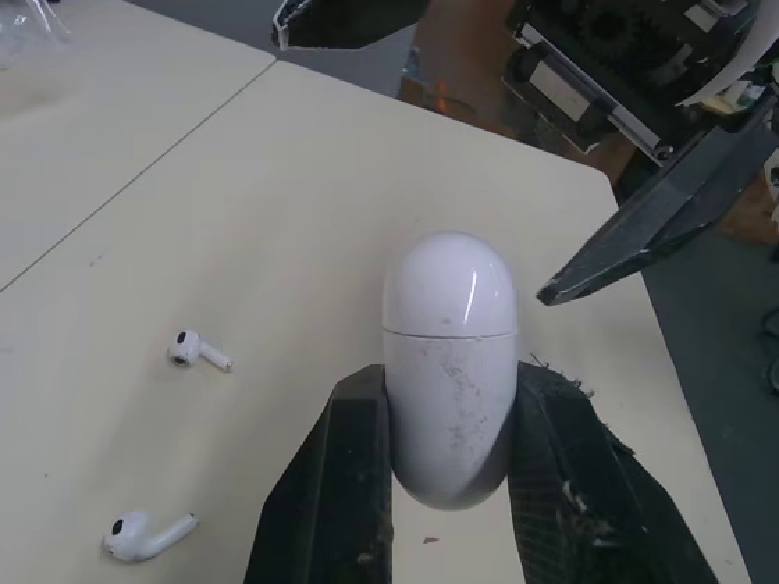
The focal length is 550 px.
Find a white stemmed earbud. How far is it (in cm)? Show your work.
Location: (127, 541)
Endpoints: (105, 536), (184, 536)
Apparent span = 184 - 105 = 79 px
Real span ≈ 2.7 cm
Depth = focal length × real span / apparent span = 550 × 2.7 / 79 = 18.8 cm
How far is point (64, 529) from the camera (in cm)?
19.0
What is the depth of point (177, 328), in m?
0.28
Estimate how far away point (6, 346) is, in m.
0.24
